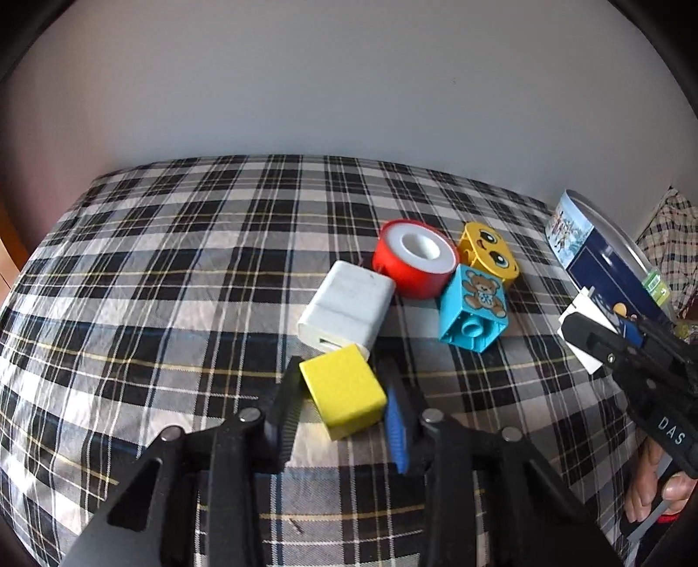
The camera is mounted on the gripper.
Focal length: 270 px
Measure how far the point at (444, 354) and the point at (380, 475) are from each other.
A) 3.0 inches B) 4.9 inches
A) 3.0 inches
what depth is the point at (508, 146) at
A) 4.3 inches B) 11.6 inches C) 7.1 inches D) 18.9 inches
B) 11.6 inches
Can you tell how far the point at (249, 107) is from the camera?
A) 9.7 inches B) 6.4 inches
A) 9.7 inches
